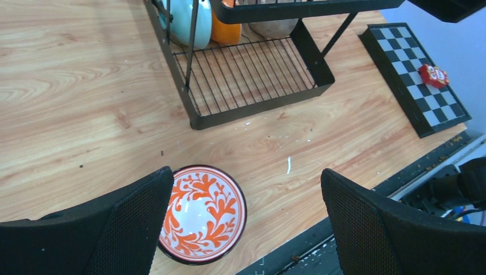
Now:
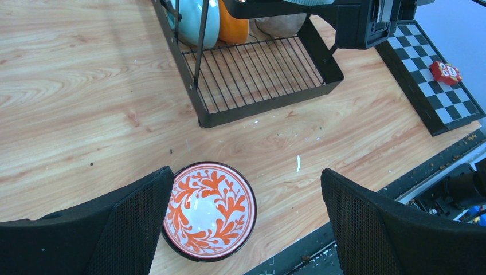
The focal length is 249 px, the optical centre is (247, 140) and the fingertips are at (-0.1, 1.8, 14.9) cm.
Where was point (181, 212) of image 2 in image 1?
[172, 215]
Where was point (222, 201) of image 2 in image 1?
[212, 203]
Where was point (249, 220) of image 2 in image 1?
[239, 223]
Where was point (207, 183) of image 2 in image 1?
[198, 185]
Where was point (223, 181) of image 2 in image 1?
[214, 184]
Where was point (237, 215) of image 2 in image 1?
[228, 217]
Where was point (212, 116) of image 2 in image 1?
[203, 119]
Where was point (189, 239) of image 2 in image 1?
[180, 241]
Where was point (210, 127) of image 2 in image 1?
[202, 129]
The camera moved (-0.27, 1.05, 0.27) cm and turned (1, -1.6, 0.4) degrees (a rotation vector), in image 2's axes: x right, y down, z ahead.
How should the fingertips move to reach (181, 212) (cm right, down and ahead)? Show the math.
Same point in image 1: (172, 215)
Lens distortion: small
Corrected for the turn = (172, 215) rotated by (-1, 1.6, -0.4) degrees = (180, 220)
Shift in y = 220 - 212 = 8 px, too small to triangulate
Depth by eye ≈ 32.9 cm
Right of the camera = (x - centre x) * depth / focal length = (181 - 247) * 32.9 / 249 = -8.7 cm
Down from the camera = (y - centre y) * depth / focal length = (212 - 140) * 32.9 / 249 = 9.5 cm
Offset = (right, down, depth) - fingertips = (-8.7, 9.5, 32.9) - (-0.1, 1.8, 14.9) = (-8.6, 7.7, 18.0) cm
If I closed now, would that point be between the fingertips? no
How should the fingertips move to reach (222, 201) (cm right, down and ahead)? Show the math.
Same point in image 1: (212, 203)
Lens distortion: small
Corrected for the turn = (212, 203) rotated by (-1, 1.6, -0.4) degrees = (219, 208)
Shift in y = 208 - 201 = 7 px, too small to triangulate
Depth by eye ≈ 35.4 cm
Right of the camera = (x - centre x) * depth / focal length = (222 - 247) * 35.4 / 249 = -3.6 cm
Down from the camera = (y - centre y) * depth / focal length = (201 - 140) * 35.4 / 249 = 8.7 cm
Offset = (right, down, depth) - fingertips = (-3.6, 8.7, 35.4) - (-0.1, 1.8, 14.9) = (-3.5, 6.9, 20.5) cm
If I closed now, would that point be between the fingertips? no
